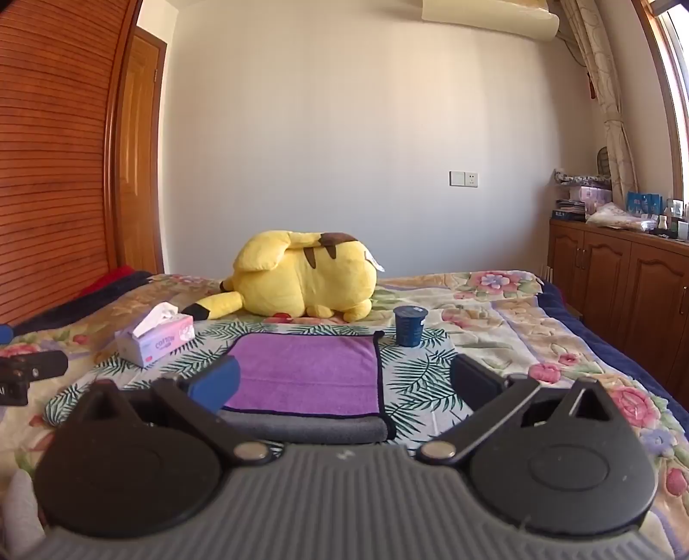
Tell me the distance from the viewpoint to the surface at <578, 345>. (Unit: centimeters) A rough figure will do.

It's roughly 55 cm from the lens.

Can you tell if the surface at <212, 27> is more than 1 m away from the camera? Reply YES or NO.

YES

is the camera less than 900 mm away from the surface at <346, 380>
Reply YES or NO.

YES

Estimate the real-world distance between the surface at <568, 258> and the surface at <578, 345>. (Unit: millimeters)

1123 mm or so.

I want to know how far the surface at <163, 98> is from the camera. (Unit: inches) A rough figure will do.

Around 63 in.

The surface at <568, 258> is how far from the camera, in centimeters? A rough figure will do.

141 cm.

